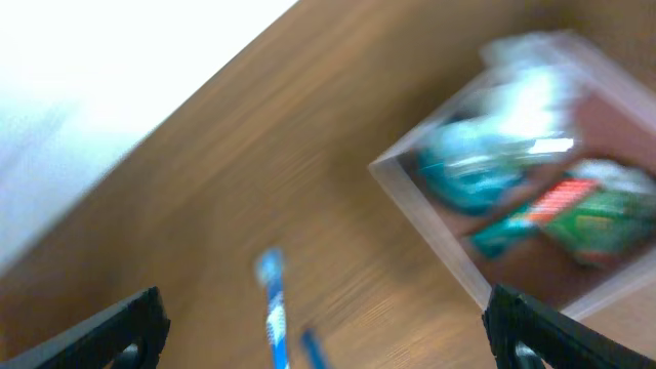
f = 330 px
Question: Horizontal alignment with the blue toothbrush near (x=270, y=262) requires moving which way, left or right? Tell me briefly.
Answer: Confirmed: left.

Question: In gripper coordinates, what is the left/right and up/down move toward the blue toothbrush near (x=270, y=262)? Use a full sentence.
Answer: It's 7.7 cm to the left and 21.4 cm down in the gripper's frame.

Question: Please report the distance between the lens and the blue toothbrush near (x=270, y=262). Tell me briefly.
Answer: Around 43.9 cm.

